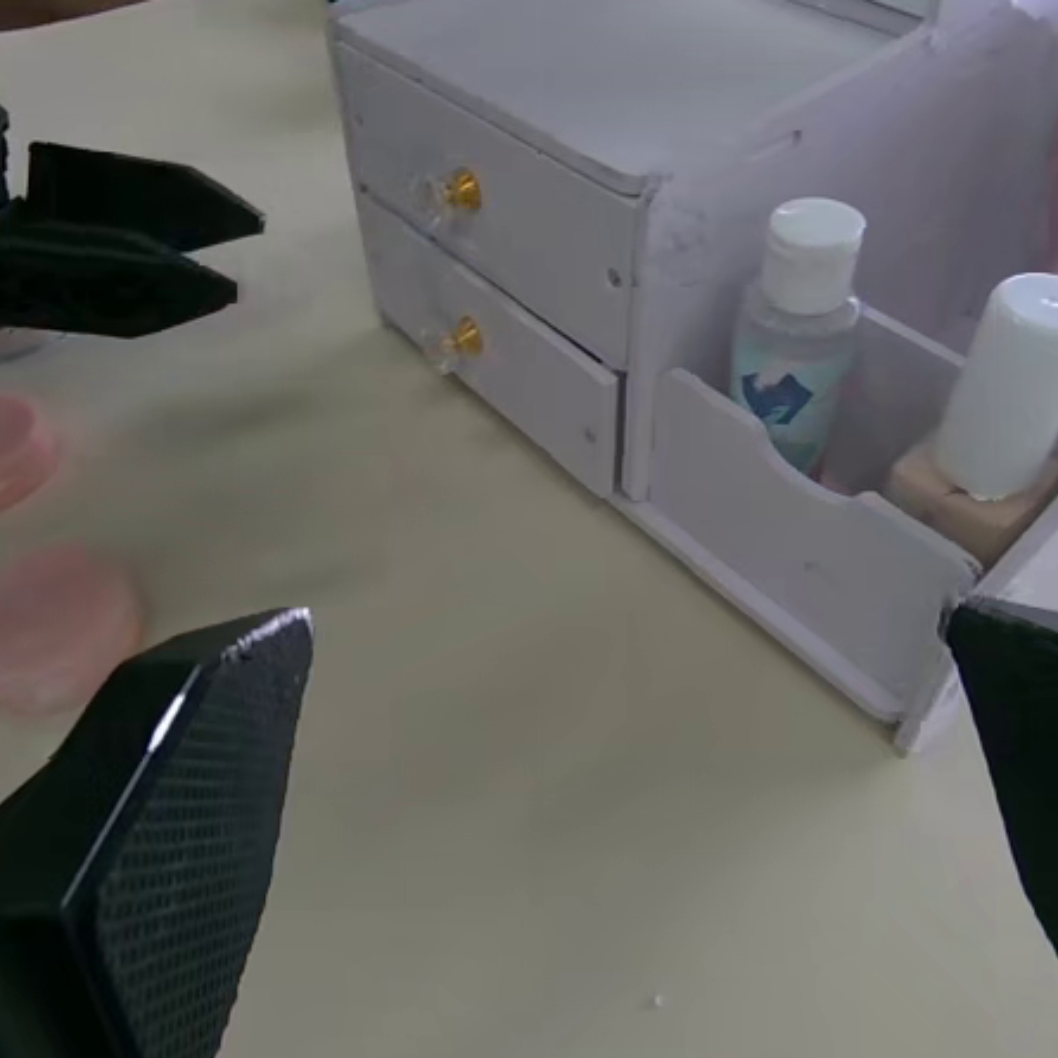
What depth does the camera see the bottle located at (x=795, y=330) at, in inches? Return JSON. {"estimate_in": 9.0}
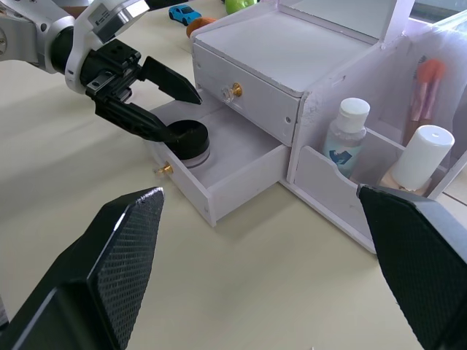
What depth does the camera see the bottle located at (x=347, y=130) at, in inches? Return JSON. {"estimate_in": 9.1}
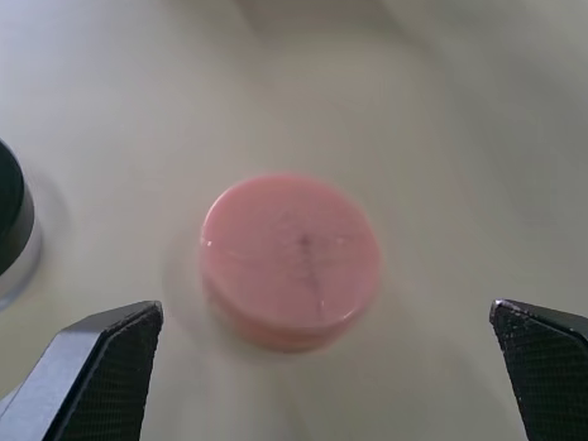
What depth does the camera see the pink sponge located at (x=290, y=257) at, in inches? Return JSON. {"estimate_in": 5.7}
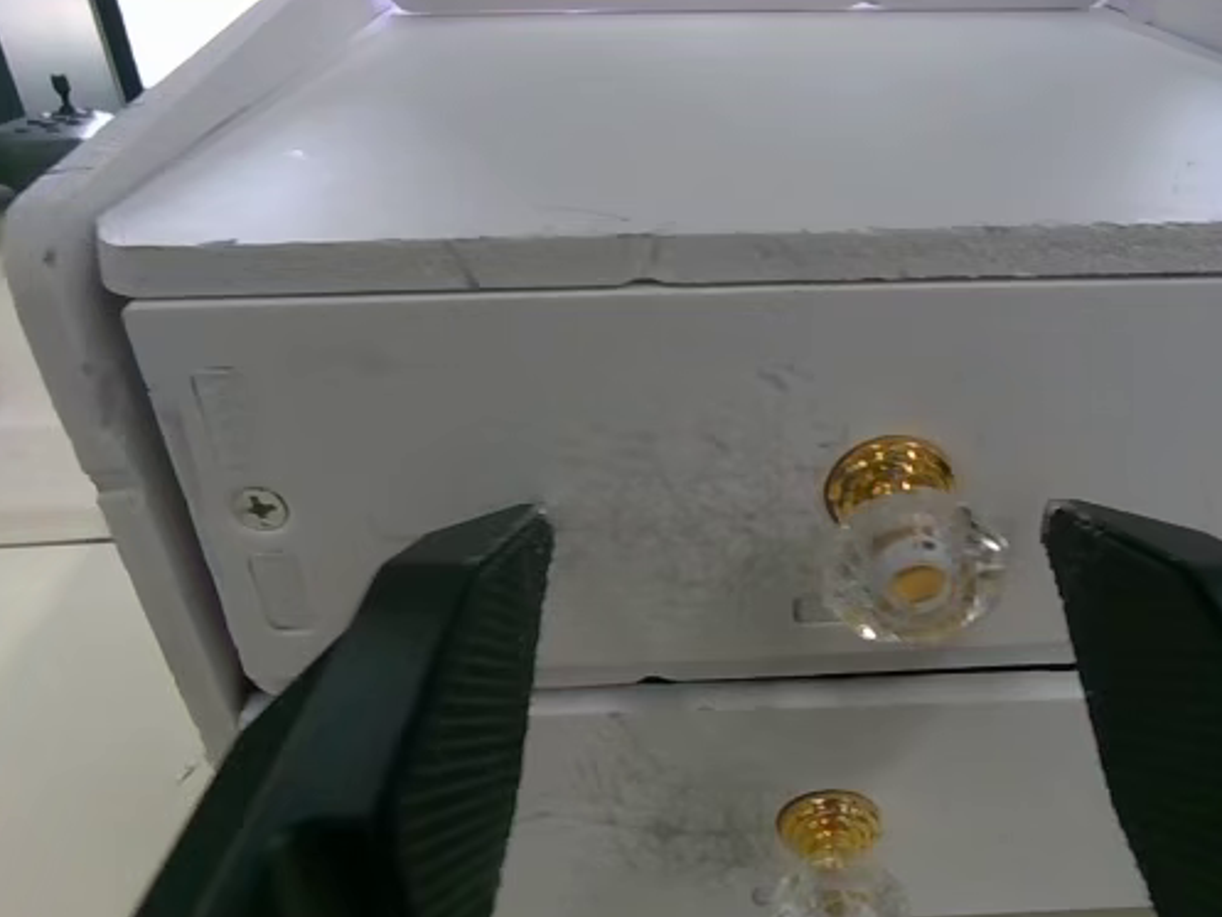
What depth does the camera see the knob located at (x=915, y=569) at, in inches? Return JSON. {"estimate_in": 3.7}
